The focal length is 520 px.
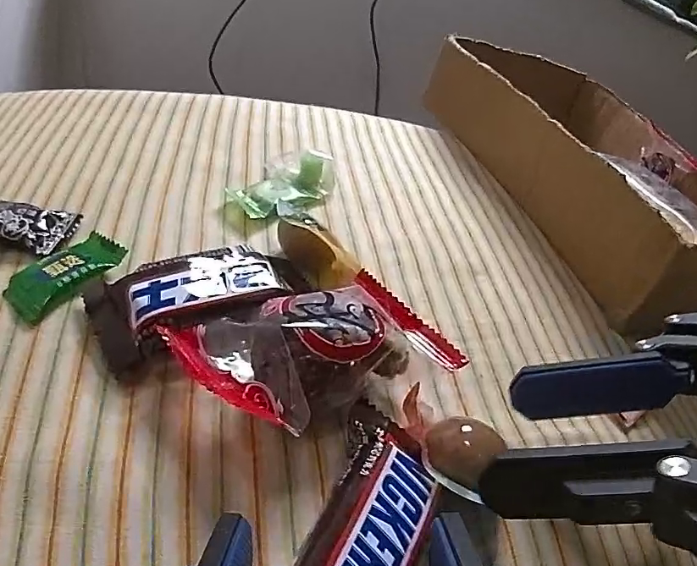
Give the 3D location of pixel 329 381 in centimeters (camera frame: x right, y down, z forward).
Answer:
(-0.5, 2.7, 14.0)

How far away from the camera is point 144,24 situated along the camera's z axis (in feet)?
1.75

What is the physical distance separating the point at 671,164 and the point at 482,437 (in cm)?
32.0

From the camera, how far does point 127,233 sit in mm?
198

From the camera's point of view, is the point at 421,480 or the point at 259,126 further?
the point at 259,126

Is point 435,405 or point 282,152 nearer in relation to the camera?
point 435,405

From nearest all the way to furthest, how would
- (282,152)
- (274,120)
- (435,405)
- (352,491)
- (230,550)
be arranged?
(230,550) < (352,491) < (435,405) < (282,152) < (274,120)

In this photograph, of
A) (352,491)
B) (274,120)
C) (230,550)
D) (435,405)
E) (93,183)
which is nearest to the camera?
(230,550)

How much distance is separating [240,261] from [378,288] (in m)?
0.05

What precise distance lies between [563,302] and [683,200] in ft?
0.45

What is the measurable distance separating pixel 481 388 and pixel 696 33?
760mm

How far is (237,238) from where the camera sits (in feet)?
0.70

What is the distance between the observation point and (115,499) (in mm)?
118

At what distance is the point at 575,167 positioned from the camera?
255 mm

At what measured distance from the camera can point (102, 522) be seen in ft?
0.37

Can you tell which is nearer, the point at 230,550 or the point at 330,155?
the point at 230,550

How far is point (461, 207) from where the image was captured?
283 millimetres

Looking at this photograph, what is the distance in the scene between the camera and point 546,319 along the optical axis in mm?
229

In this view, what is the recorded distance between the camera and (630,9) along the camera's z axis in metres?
0.57

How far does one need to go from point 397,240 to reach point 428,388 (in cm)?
8.4

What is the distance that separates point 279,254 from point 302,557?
0.13 meters

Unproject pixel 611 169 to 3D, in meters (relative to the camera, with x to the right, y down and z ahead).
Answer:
(0.129, -0.062, 0.232)

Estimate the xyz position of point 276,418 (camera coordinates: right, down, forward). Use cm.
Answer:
(-1.8, 3.3, 12.5)
